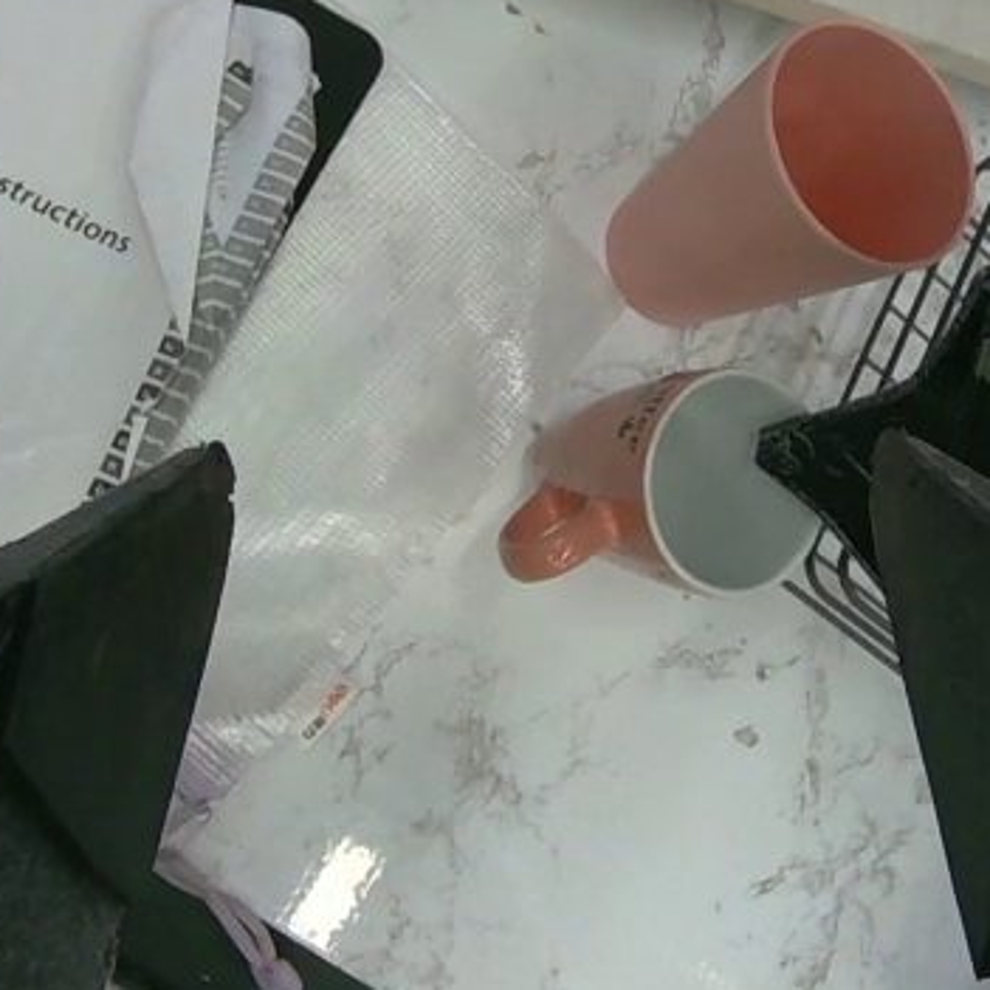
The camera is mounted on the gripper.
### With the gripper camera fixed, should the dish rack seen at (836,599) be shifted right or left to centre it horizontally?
Left

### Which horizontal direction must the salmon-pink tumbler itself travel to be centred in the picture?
Left

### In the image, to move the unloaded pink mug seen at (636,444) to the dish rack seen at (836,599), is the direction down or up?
Down

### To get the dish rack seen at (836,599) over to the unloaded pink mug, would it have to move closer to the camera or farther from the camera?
Closer

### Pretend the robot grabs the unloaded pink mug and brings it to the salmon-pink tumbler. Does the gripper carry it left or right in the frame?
Right

